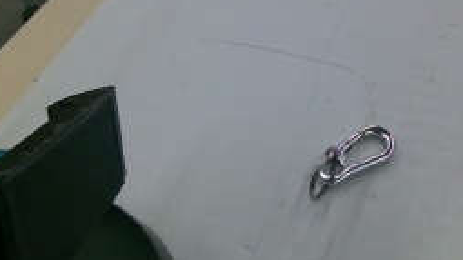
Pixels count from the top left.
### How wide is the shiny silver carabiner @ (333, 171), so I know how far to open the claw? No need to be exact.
2 cm or so.

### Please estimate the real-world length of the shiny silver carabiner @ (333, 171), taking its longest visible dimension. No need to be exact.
Best guess, 5 cm.

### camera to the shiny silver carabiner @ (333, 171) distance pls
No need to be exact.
Its depth is about 22 cm.

